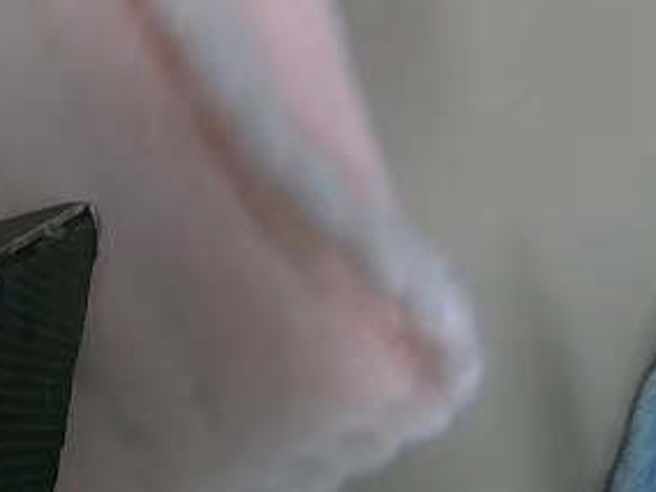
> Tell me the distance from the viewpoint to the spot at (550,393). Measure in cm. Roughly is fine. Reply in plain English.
The camera is separated from the spot at (550,393) by 17 centimetres.
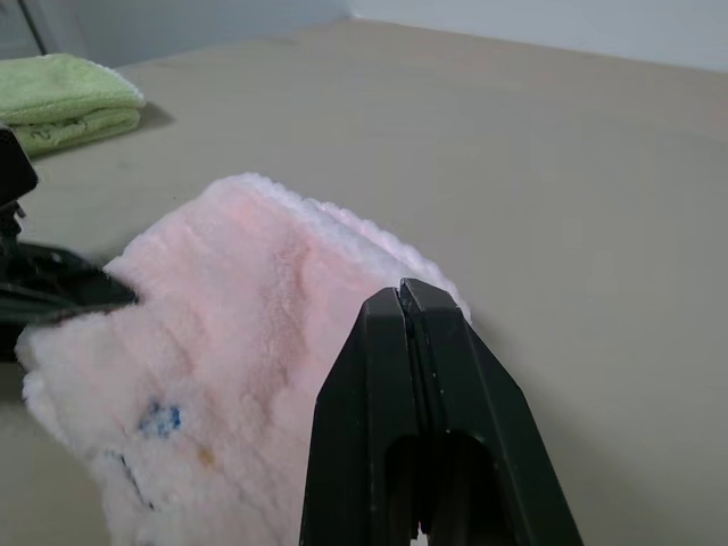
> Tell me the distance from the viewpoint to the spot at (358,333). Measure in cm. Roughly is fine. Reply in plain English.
The camera is separated from the spot at (358,333) by 8 centimetres.
